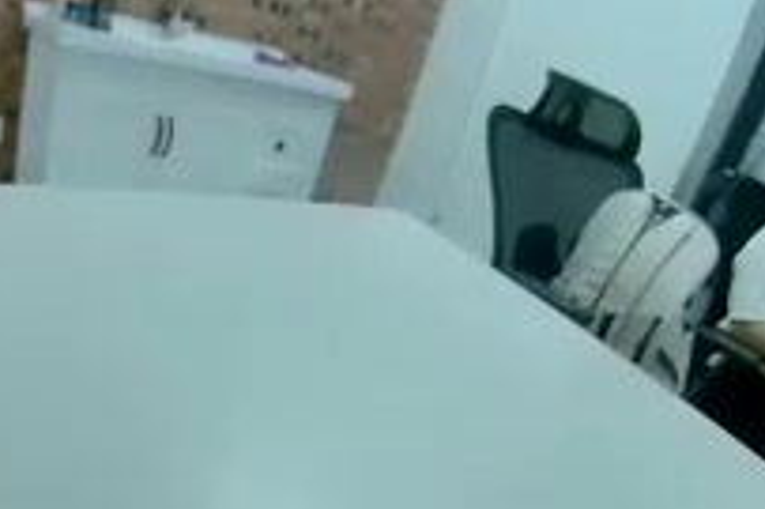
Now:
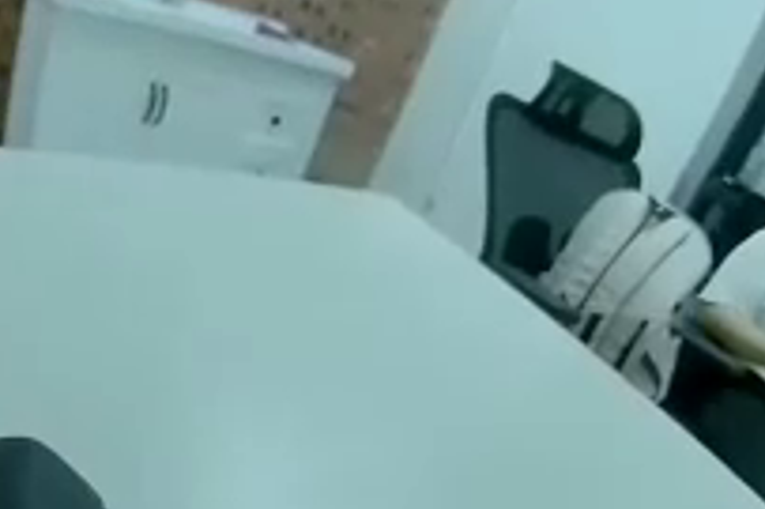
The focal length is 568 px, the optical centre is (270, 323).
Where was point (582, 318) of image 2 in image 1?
[596, 318]
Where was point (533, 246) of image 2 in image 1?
[542, 252]
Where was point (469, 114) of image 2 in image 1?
[469, 127]
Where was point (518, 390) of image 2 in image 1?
[541, 386]
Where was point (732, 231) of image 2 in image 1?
[739, 225]
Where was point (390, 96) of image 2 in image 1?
[389, 114]
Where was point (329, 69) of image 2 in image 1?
[329, 93]
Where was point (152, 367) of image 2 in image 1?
[202, 381]
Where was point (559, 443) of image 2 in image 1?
[585, 432]
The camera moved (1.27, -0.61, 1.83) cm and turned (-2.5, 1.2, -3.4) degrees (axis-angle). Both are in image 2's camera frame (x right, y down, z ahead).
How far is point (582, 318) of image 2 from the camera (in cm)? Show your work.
Match in image 1: (596, 318)
Lens distortion: too large to triangulate
Estimated depth ≈ 103.5 cm
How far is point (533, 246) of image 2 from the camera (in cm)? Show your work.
Match in image 1: (542, 252)
Lens distortion: too large to triangulate
Estimated depth ≈ 116.3 cm
